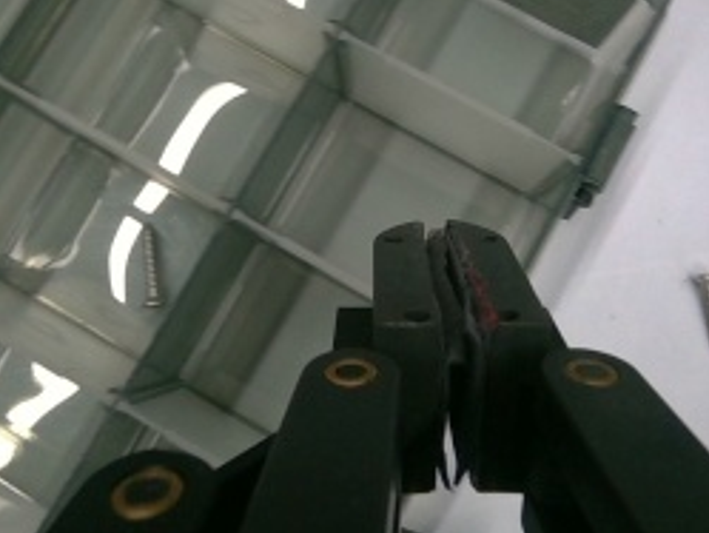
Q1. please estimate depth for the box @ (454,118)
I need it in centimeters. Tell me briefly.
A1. The box @ (454,118) has a depth from the camera of 15.2 centimeters.

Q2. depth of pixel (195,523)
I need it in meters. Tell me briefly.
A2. Pixel (195,523) has a depth from the camera of 0.051 meters.

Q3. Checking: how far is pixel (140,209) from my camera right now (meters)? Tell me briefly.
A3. In camera coordinates, pixel (140,209) has a depth of 0.179 meters.

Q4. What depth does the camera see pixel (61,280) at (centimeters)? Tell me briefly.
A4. The range from the camera to pixel (61,280) is 17.8 centimeters.

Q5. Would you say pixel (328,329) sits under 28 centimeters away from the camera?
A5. Yes

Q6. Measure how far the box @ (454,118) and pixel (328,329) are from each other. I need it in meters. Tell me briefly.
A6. The Euclidean distance from the box @ (454,118) to pixel (328,329) measures 0.067 meters.

